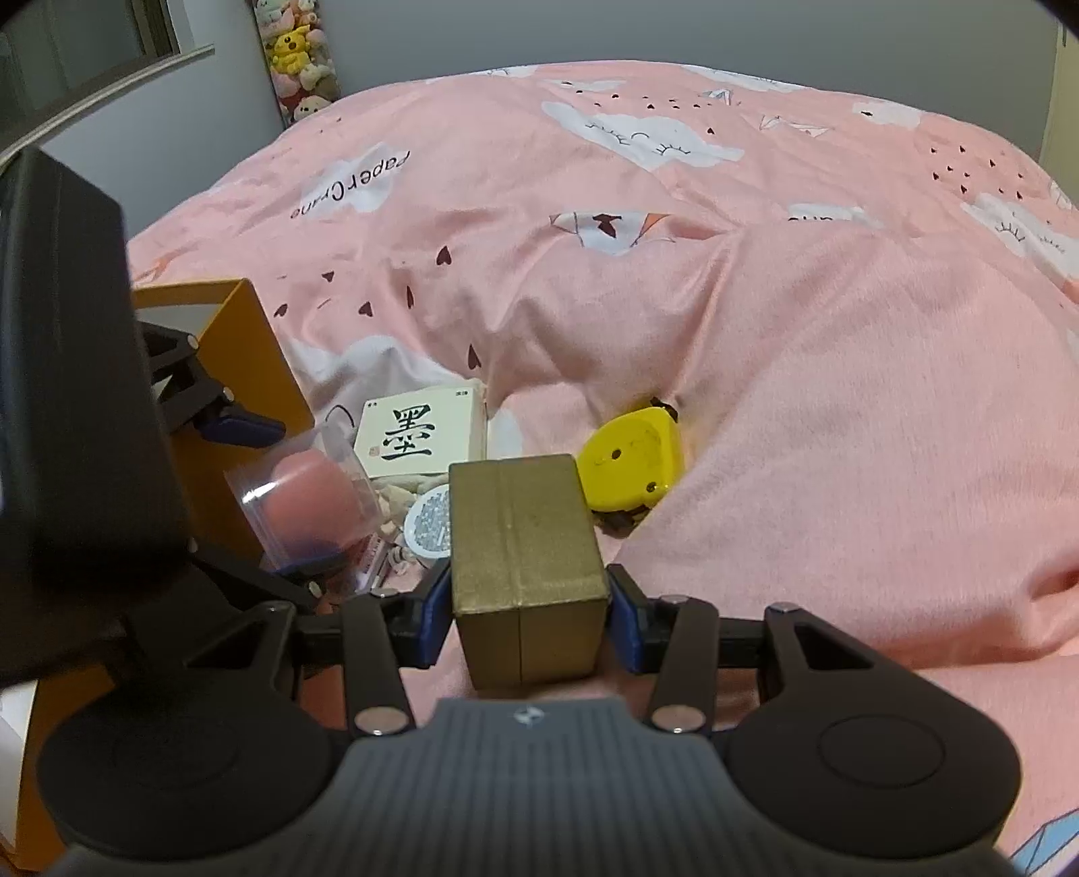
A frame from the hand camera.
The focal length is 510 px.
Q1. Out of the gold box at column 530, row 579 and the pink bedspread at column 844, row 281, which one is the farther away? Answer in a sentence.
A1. Between the gold box at column 530, row 579 and the pink bedspread, the one lying at greater depth is the pink bedspread.

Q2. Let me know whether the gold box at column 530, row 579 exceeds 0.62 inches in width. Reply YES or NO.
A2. YES

